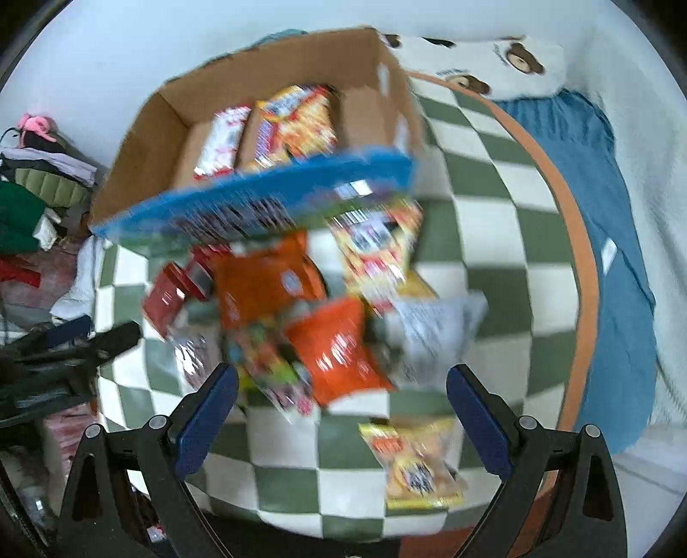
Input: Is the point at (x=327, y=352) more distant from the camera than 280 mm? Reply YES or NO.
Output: NO.
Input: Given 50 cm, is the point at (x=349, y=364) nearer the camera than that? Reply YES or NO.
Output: YES.
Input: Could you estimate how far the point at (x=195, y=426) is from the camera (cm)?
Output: Approximately 6.1 cm.
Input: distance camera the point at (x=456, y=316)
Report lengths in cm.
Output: Approximately 18.3 cm.
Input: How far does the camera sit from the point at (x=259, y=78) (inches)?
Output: Approximately 10.5 in.
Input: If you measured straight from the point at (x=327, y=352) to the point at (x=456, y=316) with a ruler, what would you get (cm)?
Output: Approximately 10.0 cm.
